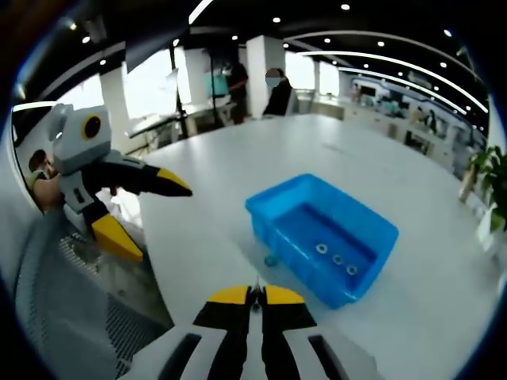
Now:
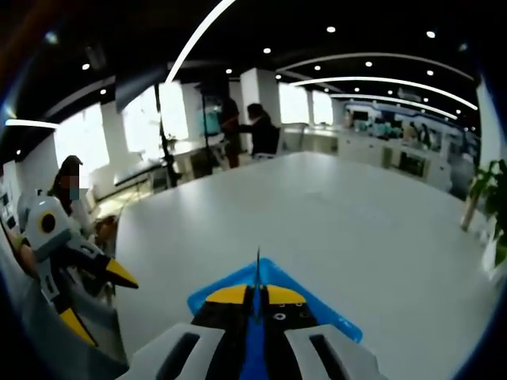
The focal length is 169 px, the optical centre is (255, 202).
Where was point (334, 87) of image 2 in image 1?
[343, 60]
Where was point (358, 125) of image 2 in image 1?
[365, 100]
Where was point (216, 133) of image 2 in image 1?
[223, 95]
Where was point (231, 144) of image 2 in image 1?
[238, 107]
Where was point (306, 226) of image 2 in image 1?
[327, 165]
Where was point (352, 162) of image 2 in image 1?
[361, 128]
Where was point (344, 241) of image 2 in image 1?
[361, 180]
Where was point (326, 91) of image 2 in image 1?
[334, 63]
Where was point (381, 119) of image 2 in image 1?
[389, 97]
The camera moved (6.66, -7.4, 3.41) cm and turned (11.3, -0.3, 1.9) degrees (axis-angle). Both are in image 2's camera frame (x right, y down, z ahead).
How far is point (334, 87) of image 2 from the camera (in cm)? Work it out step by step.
In image 1: (343, 60)
Lens distortion: too large to triangulate
Estimated depth ~ 415.9 cm
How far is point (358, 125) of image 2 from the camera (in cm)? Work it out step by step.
In image 1: (365, 100)
Lens distortion: too large to triangulate
Estimated depth ~ 391.3 cm
